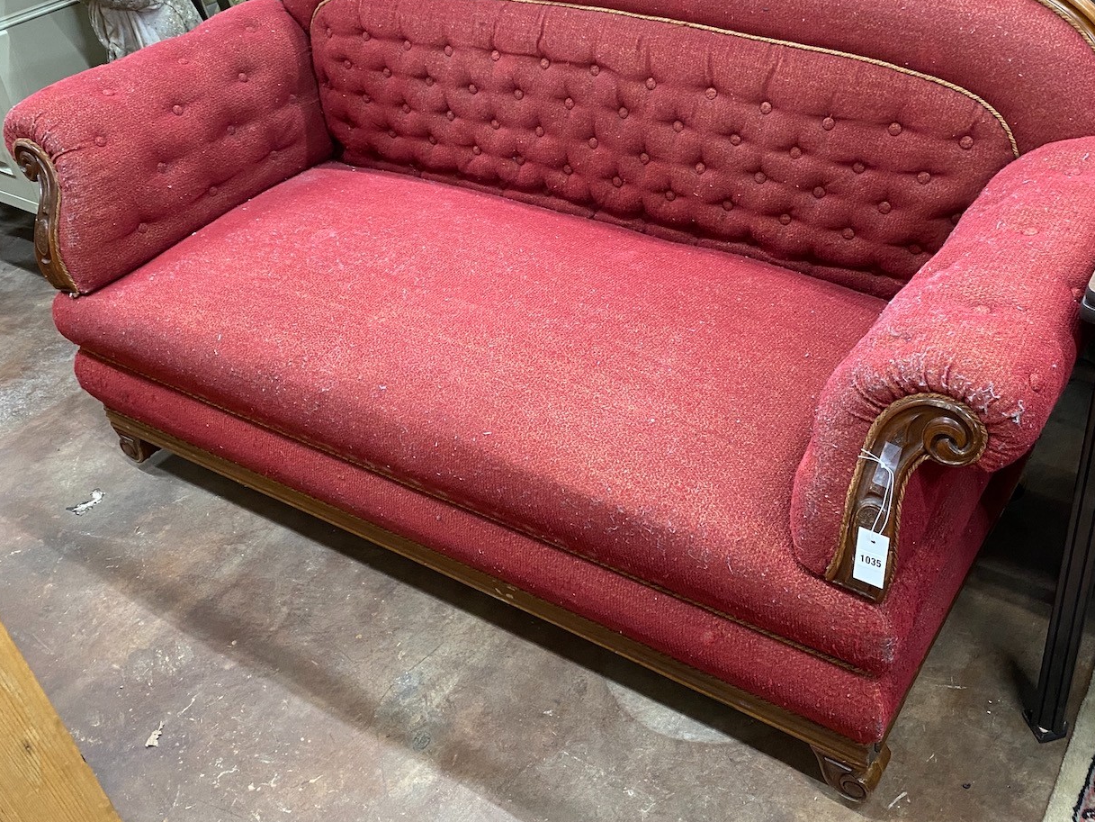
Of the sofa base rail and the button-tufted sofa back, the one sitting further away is the button-tufted sofa back.
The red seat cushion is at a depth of 7.9 feet.
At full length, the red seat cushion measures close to 4.7 feet.
